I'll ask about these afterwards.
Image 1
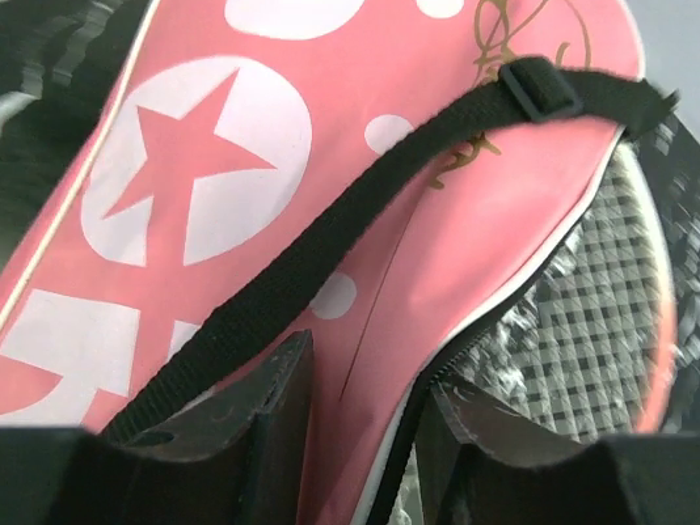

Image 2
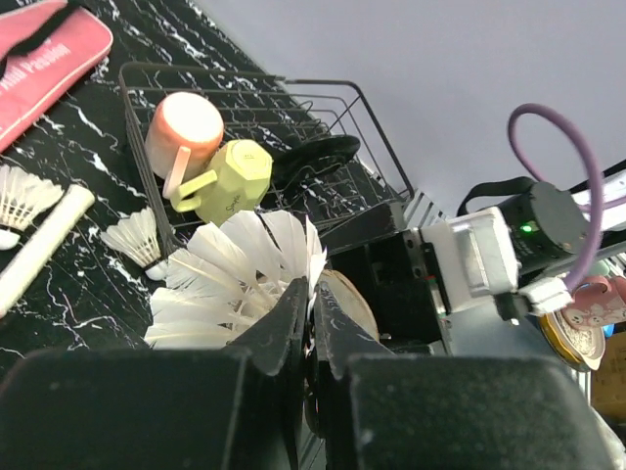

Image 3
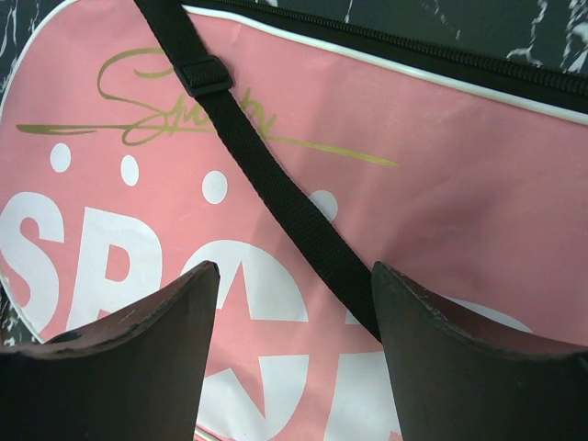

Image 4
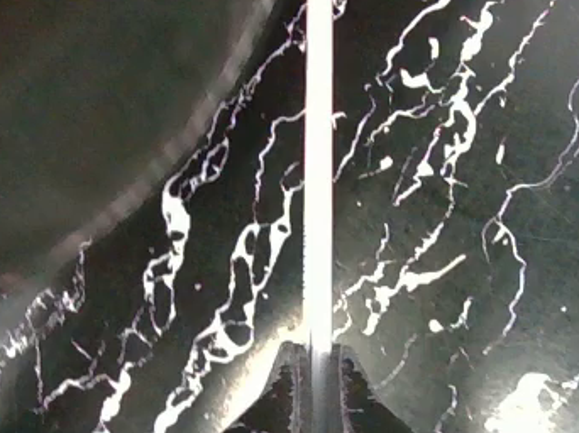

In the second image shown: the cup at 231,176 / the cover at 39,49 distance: 0.327 meters
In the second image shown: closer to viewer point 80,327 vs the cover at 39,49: Point 80,327
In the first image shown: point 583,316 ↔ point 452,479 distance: 0.407 meters
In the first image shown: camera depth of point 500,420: 0.083 meters
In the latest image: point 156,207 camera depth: 0.387 meters
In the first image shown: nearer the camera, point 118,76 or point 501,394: Point 118,76
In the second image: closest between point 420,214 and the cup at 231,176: The cup at 231,176
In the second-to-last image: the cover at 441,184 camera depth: 0.144 meters
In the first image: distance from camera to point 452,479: 0.081 meters
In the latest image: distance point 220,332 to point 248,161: 0.096 meters
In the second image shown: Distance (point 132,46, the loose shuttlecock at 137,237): 0.364 meters
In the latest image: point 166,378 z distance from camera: 0.364 meters
